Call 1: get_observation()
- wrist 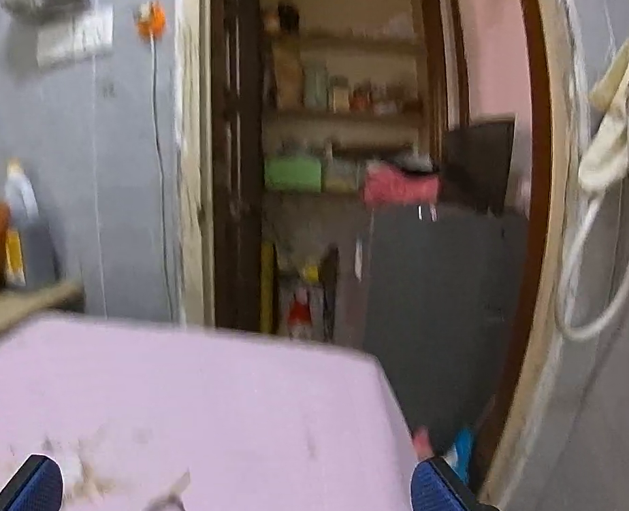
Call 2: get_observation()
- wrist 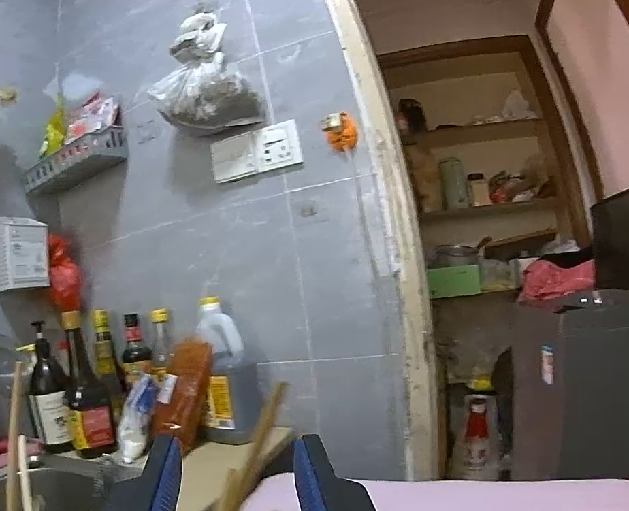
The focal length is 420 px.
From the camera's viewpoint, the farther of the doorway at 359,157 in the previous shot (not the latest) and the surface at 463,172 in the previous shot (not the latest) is the doorway at 359,157 in the previous shot (not the latest).
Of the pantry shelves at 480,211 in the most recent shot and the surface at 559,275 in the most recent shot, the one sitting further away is the pantry shelves at 480,211 in the most recent shot.
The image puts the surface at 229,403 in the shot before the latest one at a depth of 0.350 m.
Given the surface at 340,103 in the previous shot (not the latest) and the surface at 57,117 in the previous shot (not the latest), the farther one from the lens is the surface at 340,103 in the previous shot (not the latest).
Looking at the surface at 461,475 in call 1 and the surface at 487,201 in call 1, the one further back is the surface at 487,201 in call 1.
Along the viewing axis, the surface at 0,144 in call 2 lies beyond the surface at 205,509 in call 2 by 0.336 m.
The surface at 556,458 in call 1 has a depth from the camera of 0.771 m.
